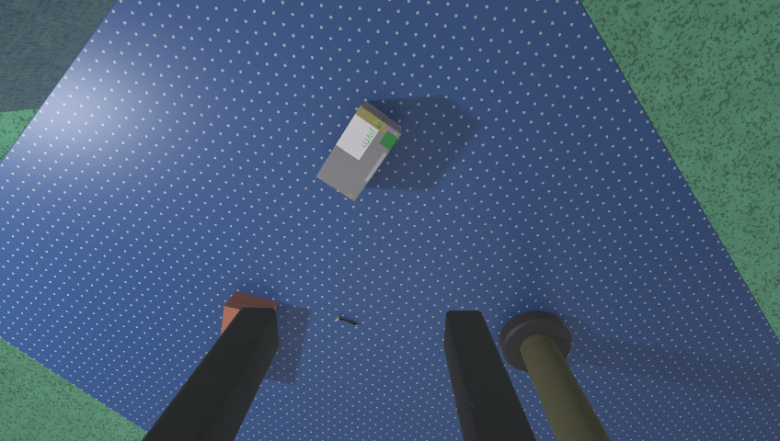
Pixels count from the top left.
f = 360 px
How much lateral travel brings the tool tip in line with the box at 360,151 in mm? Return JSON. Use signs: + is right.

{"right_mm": -21}

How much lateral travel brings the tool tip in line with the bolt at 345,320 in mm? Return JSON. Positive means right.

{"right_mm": -52}

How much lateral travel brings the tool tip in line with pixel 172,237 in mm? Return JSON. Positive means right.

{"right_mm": -261}

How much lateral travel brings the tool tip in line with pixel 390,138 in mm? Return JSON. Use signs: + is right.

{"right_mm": 8}

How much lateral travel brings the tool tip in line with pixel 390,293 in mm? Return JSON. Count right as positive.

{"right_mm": 8}

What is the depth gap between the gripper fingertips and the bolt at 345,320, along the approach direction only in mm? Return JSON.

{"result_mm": 308}

